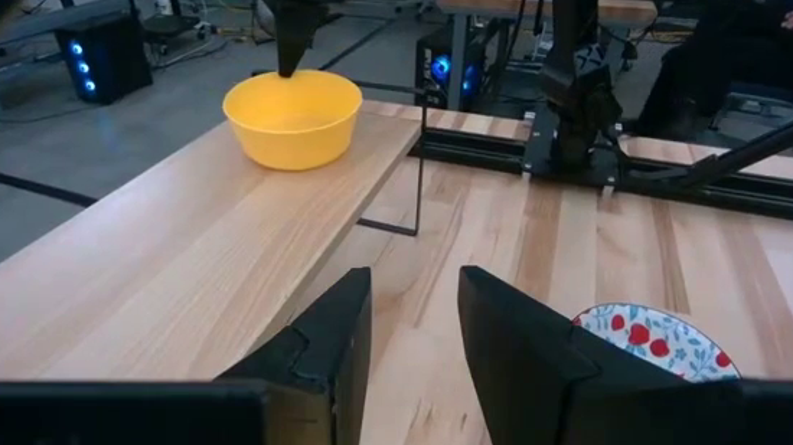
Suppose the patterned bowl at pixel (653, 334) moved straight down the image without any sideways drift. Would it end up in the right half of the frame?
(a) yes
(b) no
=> (a)
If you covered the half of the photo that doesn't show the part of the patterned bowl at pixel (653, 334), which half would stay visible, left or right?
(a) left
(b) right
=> (b)
